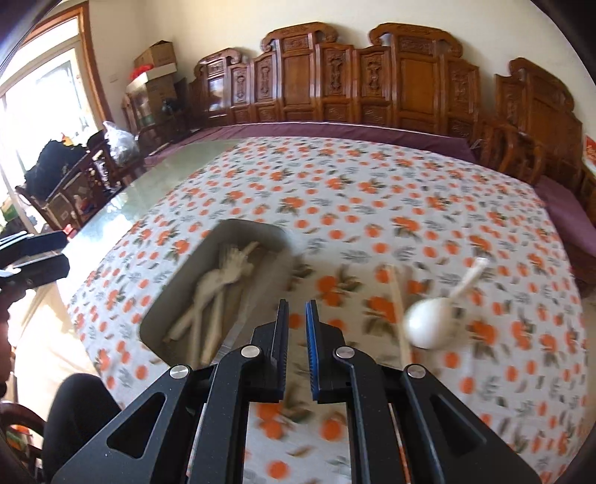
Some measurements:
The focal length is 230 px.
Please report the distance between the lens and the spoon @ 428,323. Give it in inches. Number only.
7.9
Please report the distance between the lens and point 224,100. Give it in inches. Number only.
55.8
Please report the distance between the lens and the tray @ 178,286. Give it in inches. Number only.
10.5
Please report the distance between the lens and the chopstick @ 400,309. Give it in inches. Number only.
9.6
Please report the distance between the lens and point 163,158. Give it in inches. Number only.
48.2
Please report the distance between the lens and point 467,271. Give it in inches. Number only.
10.3
